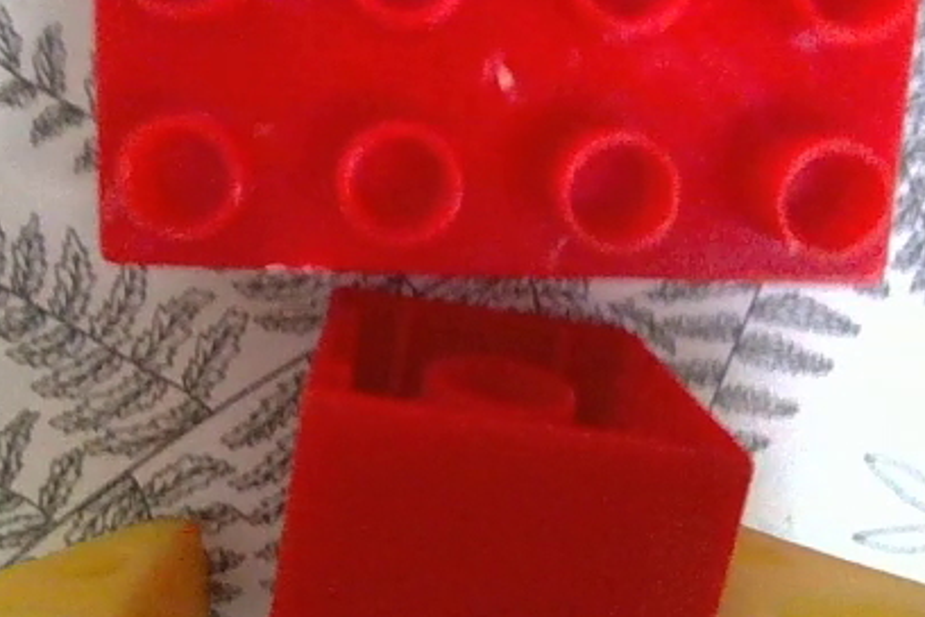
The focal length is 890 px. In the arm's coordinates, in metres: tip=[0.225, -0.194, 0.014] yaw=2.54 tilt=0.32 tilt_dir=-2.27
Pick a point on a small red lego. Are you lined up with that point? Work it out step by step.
Small red lego: pixel (495, 575)
Spot straight below the gripper: (417, 558)
Gap right in the picture ≈ 0.004 m
Gap up in the picture ≈ 0.015 m
Picture right, in the arm's axes = (cos(yaw), sin(yaw)) = (cos(2.54), sin(2.54)) = (-0.824, 0.566)
Picture up, in the arm's axes = (-sin(yaw), cos(yaw)) = (-0.566, -0.824)
Move = gap right × picture right + gap up × picture up = 0.004 × (-0.824, 0.566) + 0.015 × (-0.566, -0.824) = (-0.012, -0.010) m
Target = tip + move = (0.225, -0.194) + (-0.012, -0.010) = (0.213, -0.204) m
Distance to move = √((-0.012)² + (-0.010)²) = 0.016 m
Lined up (within 0.02 m)? 0.016 < 0.02, so yes
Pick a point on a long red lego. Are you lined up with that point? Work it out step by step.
Long red lego: pixel (506, 75)
Spot straight below the gripper: (417, 558)
Gap right in the picture ≈ 0.006 m
Gap up in the picture ≈ 0.049 m
Picture right, in the arm's axes = (cos(yaw), sin(yaw)) = (cos(2.54), sin(2.54)) = (-0.824, 0.566)
Picture up, in the arm's axes = (-sin(yaw), cos(yaw)) = (-0.566, -0.824)
Move = gap right × picture right + gap up × picture up = 0.006 × (-0.824, 0.566) + 0.049 × (-0.566, -0.824) = (-0.033, -0.037) m
Target = tip + move = (0.225, -0.194) + (-0.033, -0.037) = (0.192, -0.231) m
Distance to move = √((-0.033)² + (-0.037)²) = 0.050 m
Lined up (within 0.02 m)? 0.050 ≥ 0.02, so no
